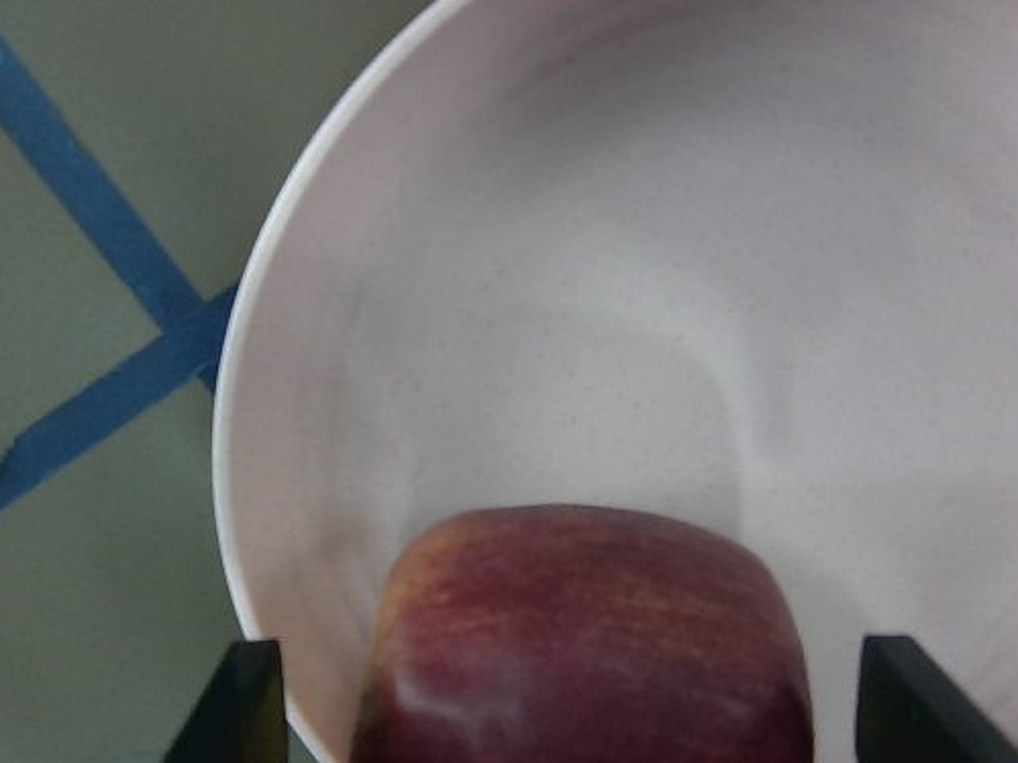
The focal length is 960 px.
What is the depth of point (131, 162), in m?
0.169
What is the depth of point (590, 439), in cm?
18.5
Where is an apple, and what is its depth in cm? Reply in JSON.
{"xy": [576, 719], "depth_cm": 12.6}
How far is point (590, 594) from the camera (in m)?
0.137
